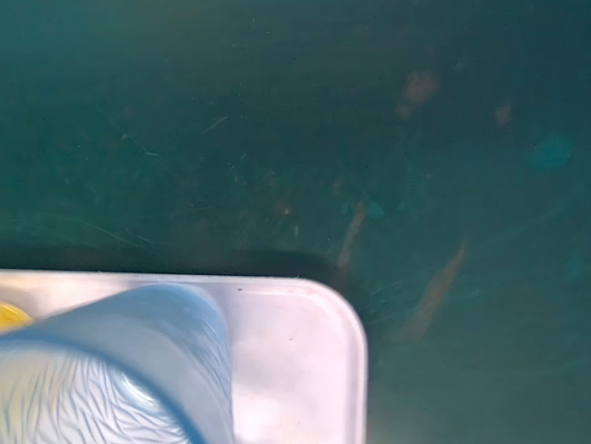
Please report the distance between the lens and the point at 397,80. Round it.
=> 0.23 meters.
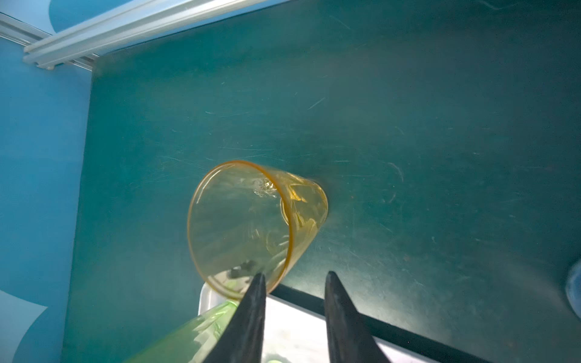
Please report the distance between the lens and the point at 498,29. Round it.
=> 0.19 meters.
